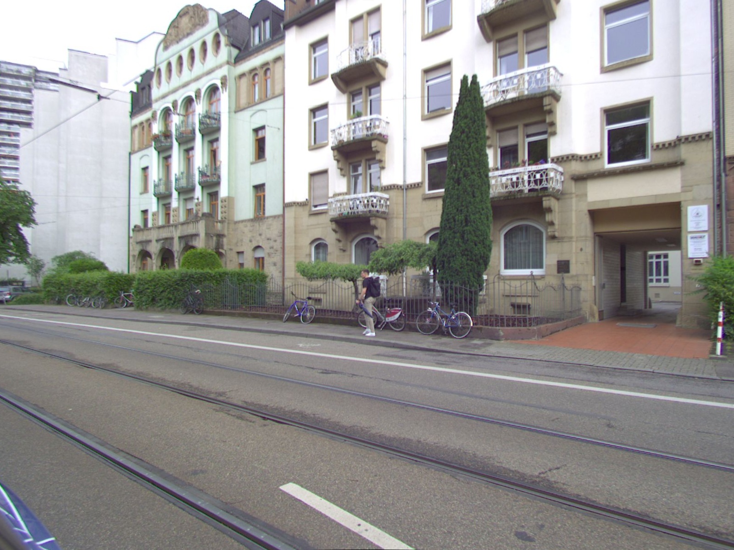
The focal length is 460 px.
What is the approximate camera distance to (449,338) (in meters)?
12.2

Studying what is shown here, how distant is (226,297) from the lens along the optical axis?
23.0 metres

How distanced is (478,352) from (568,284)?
729cm

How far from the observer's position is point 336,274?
17597 mm

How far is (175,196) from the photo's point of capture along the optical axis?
33.1 m

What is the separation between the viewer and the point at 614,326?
14.3 m

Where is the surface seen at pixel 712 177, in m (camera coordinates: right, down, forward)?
(10.37, -2.84, 13.64)

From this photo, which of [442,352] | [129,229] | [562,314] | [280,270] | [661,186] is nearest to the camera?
[442,352]

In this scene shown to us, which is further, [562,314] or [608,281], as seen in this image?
[608,281]

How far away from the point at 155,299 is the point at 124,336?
1083cm

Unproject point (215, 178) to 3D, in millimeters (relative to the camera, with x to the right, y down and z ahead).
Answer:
(-11487, -7128, 34830)

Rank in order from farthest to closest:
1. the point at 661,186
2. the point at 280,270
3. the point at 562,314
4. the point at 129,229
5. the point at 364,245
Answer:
the point at 129,229 > the point at 280,270 > the point at 364,245 > the point at 562,314 > the point at 661,186

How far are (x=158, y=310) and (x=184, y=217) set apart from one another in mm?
11833

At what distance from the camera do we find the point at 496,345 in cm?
1121

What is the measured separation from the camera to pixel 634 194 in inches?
587

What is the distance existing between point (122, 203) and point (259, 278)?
27.1 metres

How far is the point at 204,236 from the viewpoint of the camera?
91.6 feet

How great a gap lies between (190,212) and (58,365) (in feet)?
84.4

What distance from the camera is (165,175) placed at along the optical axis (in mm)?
35021

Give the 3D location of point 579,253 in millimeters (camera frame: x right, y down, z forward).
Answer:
(7441, -733, 15963)

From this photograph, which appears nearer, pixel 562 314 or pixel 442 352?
pixel 442 352

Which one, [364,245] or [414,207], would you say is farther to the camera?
[364,245]

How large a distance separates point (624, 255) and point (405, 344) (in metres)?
15.3
